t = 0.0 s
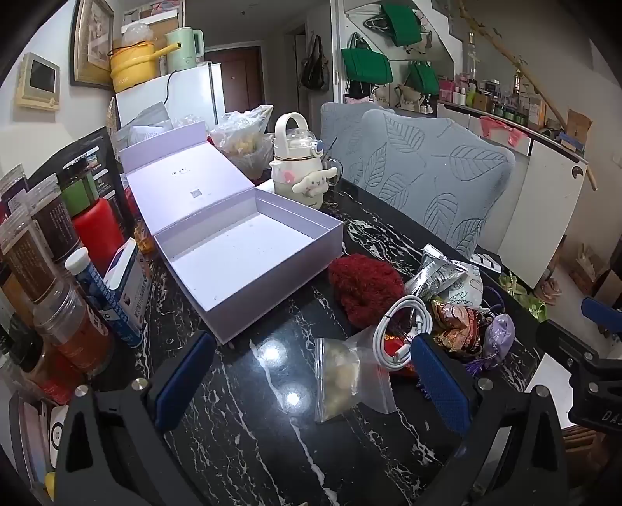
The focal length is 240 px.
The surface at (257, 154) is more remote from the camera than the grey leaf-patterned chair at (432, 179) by 11 centimeters.
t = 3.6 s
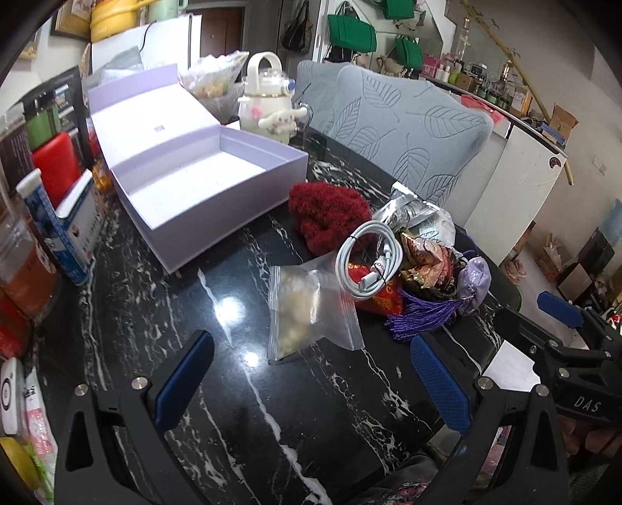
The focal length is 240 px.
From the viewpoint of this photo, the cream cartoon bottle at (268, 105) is 33 centimeters away.
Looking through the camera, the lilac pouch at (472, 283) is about 19 centimeters away.
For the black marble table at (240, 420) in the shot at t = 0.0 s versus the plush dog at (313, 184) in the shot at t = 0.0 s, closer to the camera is the black marble table.
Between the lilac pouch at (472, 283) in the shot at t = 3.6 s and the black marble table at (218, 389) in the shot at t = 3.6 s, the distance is 24 centimeters.
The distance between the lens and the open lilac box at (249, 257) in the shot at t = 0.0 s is 37 centimeters.
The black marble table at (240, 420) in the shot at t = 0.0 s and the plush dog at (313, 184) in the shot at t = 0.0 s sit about 36 centimeters from each other.
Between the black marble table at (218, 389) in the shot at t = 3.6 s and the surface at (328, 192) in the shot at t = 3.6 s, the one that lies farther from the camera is the surface at (328, 192) in the shot at t = 3.6 s.
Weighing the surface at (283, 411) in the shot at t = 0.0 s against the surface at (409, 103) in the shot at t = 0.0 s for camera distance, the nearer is the surface at (283, 411) in the shot at t = 0.0 s.
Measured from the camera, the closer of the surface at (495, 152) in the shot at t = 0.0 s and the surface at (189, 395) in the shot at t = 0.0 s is the surface at (189, 395) in the shot at t = 0.0 s.
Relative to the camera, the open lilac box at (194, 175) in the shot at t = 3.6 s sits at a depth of 34 centimeters.
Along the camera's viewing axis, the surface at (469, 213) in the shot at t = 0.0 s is 40 centimeters out.
